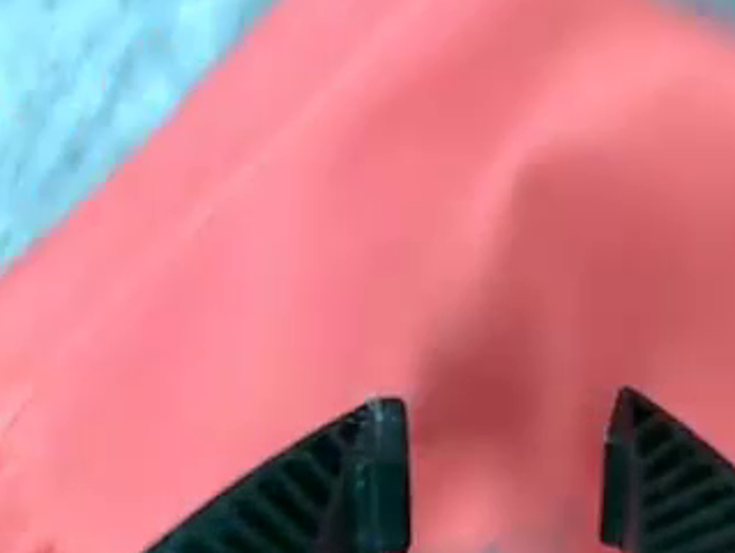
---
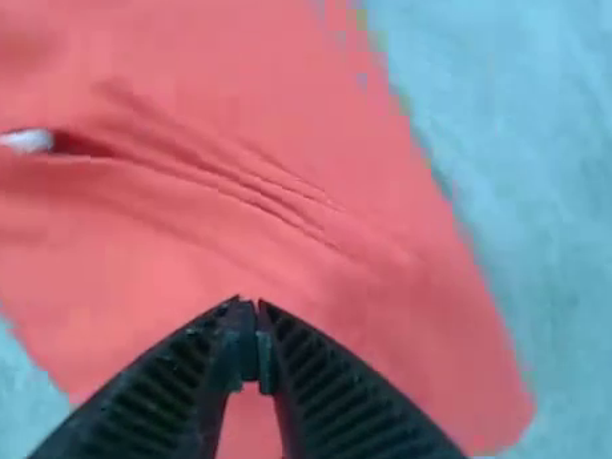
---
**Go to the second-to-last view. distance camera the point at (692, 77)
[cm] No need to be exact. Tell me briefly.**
The camera is 14cm from the point at (692, 77).

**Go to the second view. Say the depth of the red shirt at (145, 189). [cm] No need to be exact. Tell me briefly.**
Maybe 18cm.

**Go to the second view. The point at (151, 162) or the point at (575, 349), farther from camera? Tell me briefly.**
Looks like the point at (575, 349).

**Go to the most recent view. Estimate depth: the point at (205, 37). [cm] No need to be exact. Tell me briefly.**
It's 17cm away.

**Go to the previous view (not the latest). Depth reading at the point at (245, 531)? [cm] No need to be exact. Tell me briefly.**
It's about 11cm away.

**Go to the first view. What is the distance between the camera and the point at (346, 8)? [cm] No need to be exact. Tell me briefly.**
It's about 15cm away.

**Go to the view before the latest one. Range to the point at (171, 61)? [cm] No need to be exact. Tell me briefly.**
The depth is 17cm.

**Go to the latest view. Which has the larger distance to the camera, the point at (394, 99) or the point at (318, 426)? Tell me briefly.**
The point at (394, 99) is farther.

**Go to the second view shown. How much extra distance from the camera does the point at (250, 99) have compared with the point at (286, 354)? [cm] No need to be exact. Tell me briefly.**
About 6cm further away.

